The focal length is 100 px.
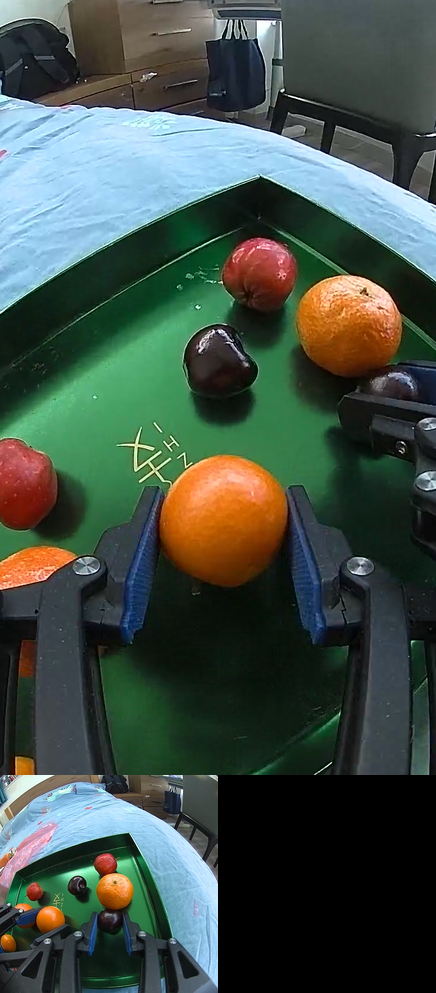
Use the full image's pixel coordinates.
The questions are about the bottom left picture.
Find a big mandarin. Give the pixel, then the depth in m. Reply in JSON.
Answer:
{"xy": [114, 891], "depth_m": 0.108}

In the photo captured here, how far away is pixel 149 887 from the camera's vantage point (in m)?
0.127

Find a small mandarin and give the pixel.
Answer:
[8,942]

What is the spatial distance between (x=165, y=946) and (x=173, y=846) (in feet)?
0.596

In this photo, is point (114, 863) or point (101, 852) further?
point (101, 852)

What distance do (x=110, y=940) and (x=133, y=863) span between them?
12.4cm

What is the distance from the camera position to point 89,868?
179mm

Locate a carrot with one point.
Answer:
(3, 860)

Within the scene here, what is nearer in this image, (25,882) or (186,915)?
(186,915)

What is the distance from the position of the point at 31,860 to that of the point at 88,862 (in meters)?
0.186

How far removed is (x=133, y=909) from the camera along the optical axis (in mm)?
129

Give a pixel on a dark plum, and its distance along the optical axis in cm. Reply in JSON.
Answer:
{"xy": [110, 920], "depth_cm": 10.3}

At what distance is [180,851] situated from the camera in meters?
0.157

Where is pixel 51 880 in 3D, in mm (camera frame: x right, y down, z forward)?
(-115, -8, 184)

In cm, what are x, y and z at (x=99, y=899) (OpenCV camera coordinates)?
(-1.1, 1.9, 12.2)

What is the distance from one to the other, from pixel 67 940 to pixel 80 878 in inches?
3.62

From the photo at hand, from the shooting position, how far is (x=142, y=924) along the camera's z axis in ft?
0.381

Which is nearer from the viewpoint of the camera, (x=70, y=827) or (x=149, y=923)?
(x=149, y=923)

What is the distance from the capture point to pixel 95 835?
9.07 inches

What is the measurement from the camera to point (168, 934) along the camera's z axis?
0.083 m

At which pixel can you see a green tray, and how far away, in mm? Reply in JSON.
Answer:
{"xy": [153, 882], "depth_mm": 113}

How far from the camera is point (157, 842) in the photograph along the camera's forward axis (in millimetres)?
180
